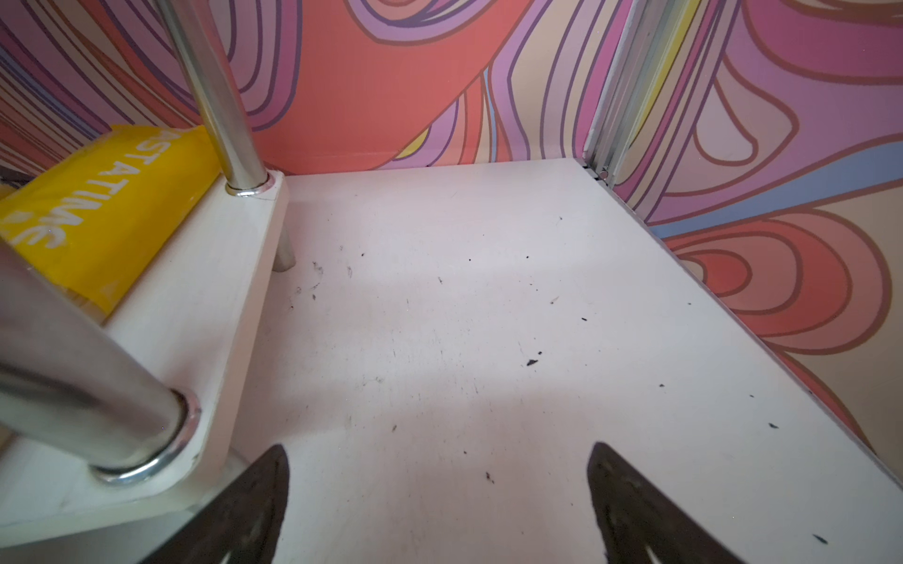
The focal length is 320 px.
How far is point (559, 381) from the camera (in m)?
0.211
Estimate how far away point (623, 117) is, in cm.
41.1
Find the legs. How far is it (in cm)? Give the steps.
Location: (212, 97)
Edge pixels: (195, 98), (234, 83)
Size in the image = sqrt((234 - 195)^2 + (98 - 83)^2) = 42 px
Physical size: about 2.4 cm
Depth = focal length * physical size / size in the image = 320 * 2.4 / 42 = 18.3 cm
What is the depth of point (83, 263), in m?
0.141
